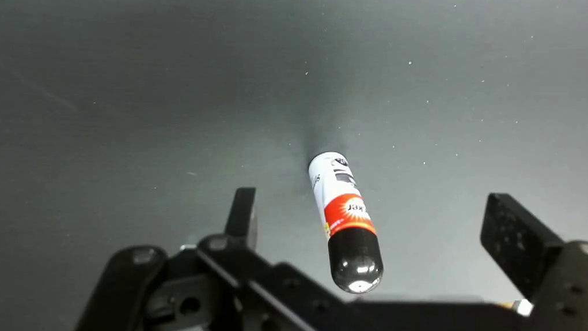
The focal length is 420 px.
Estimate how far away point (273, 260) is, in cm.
64.8
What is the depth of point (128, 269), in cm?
10.2
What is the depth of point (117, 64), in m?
0.45
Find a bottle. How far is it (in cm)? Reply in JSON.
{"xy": [356, 261], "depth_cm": 40.4}
